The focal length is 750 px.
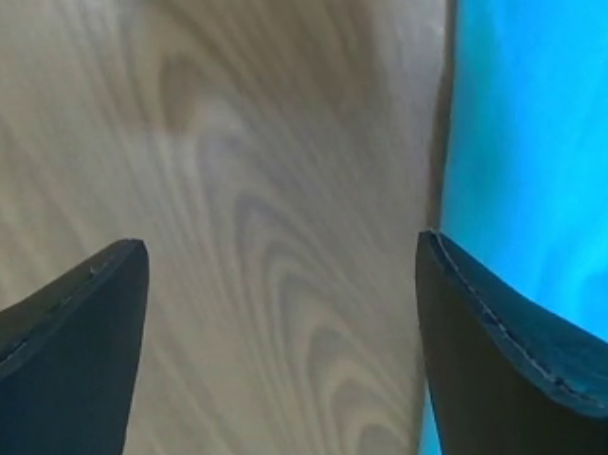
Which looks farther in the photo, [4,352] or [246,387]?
[246,387]

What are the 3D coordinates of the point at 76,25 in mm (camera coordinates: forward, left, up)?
(161, 50, 44)

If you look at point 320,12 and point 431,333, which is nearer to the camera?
point 431,333

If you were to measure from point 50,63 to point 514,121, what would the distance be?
108mm

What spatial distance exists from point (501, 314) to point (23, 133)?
4.85 inches

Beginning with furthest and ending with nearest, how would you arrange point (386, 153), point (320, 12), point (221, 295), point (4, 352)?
1. point (221, 295)
2. point (386, 153)
3. point (320, 12)
4. point (4, 352)

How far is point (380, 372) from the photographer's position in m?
0.221

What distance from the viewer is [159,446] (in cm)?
23.5

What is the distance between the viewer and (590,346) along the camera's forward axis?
0.091m

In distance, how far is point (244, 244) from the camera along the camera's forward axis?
0.637ft

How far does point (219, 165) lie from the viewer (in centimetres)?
18.1

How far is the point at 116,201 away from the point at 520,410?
12.9 cm

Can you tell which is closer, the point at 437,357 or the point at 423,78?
the point at 437,357

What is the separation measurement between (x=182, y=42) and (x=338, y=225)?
6.1cm

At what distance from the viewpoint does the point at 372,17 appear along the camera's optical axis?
0.162 meters

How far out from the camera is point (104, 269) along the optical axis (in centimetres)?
12.3

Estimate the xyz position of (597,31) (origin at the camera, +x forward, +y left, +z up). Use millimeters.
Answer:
(162, -65, 44)

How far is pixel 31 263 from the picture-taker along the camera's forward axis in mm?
195

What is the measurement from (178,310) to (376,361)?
0.059m

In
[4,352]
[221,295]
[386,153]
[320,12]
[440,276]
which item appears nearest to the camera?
[4,352]

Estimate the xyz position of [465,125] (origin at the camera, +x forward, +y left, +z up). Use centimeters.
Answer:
(17.5, -3.8, 2.4)

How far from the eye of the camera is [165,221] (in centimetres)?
19.0

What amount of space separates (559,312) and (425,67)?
84 millimetres
